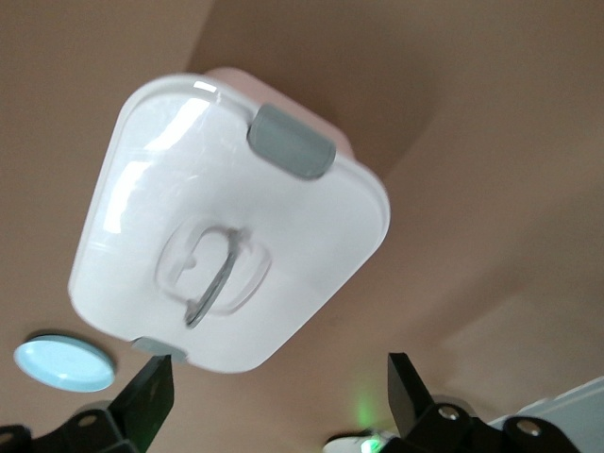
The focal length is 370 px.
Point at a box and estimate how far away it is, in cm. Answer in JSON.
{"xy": [170, 189], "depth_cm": 29.8}
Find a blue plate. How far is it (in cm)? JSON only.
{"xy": [65, 362], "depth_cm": 74.3}
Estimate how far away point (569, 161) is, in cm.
43.6
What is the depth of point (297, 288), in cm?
36.7
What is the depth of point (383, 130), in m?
0.42
